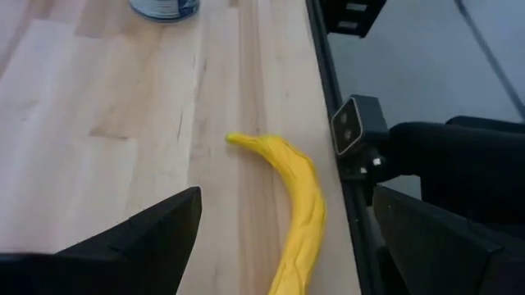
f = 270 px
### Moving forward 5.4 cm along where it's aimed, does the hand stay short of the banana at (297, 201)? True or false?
True

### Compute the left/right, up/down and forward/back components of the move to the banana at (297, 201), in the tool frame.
1.4 cm right, then 5.0 cm down, then 8.0 cm forward

